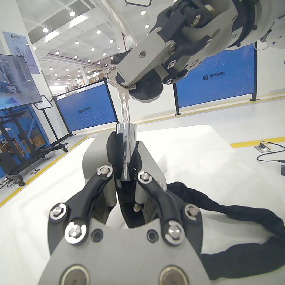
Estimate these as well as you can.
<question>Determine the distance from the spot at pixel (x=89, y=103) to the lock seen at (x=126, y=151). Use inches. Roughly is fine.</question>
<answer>135 inches.</answer>
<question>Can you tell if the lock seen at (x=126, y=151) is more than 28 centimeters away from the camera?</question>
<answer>No.</answer>
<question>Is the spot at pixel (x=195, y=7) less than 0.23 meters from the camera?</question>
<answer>Yes.</answer>
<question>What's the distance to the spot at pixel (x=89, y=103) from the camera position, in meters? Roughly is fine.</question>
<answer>3.11 meters.</answer>
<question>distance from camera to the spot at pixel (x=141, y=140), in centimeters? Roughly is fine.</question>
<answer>53 centimeters.</answer>
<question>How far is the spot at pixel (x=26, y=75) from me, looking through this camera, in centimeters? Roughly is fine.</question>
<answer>206 centimeters.</answer>
